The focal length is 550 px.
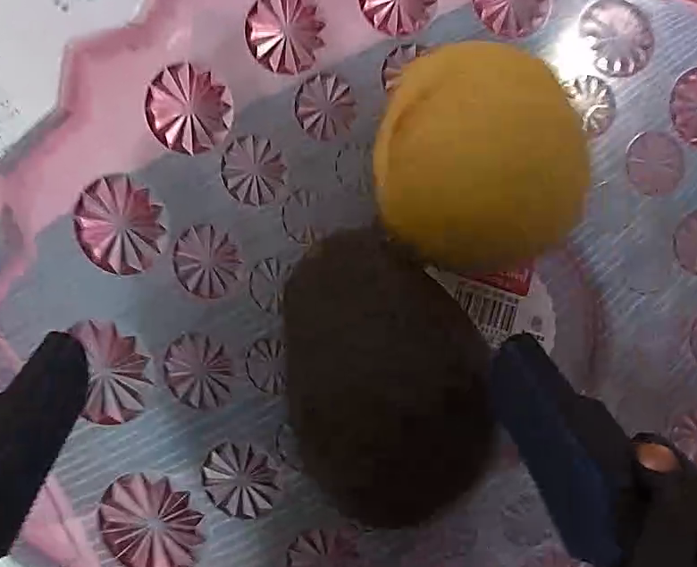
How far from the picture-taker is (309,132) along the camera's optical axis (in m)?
0.18

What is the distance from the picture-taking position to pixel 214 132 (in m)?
0.16

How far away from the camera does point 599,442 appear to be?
0.275 feet

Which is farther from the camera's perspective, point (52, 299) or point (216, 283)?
point (216, 283)

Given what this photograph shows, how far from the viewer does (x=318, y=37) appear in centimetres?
17.2

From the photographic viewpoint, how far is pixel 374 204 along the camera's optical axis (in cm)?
18.8

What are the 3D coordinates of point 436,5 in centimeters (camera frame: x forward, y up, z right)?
(17.6, 9.7, 3.4)

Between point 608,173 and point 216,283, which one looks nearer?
point 216,283

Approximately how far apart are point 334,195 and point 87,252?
0.277ft

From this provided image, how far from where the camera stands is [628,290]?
179 millimetres

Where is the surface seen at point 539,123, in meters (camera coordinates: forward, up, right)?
(0.136, 0.041, 0.052)

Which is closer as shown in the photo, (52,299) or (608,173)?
(52,299)

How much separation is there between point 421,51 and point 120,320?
13.5 centimetres

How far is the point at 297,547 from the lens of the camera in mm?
137

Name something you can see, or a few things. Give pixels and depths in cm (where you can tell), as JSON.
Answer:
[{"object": "pink tray", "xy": [145, 15], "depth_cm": 14.2}, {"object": "yellow round fruit", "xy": [480, 154]}, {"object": "dark brown fruit", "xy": [386, 382]}]

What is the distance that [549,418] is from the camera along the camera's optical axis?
9.4 cm

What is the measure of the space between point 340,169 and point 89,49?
0.299ft

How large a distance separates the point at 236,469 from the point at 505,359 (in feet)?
0.26
